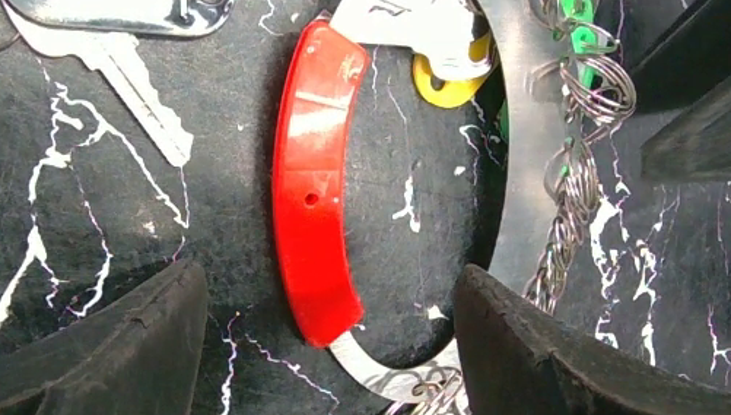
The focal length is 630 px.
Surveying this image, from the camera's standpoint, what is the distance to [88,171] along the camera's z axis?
13.4 centimetres

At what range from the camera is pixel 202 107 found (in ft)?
0.471

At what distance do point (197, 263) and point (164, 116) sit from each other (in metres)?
0.034

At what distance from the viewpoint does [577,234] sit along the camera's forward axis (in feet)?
0.677

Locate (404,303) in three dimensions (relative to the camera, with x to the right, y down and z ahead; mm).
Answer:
(11, 28, 183)

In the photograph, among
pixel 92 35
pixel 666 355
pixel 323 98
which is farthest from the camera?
pixel 666 355

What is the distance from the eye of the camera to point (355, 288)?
0.172 m

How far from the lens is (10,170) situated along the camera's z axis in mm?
126

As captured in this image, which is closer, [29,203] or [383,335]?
[29,203]

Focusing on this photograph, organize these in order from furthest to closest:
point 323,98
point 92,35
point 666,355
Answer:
point 666,355
point 323,98
point 92,35

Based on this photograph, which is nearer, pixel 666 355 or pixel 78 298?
pixel 78 298

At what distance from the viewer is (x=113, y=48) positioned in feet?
0.427

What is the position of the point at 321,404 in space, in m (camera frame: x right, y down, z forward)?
(-0.012, 0.054, 0.175)

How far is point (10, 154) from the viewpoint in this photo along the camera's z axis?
4.93 inches

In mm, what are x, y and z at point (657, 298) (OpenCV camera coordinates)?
(111, 35, 245)

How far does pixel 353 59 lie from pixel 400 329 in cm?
7.9

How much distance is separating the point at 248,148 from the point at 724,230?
0.673 ft

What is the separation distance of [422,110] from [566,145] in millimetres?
47

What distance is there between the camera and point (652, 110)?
0.207 meters

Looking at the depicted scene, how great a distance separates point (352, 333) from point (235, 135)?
6.4 cm

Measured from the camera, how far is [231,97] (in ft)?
0.481

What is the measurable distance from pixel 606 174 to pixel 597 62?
0.146 ft

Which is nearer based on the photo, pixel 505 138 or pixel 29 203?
pixel 29 203
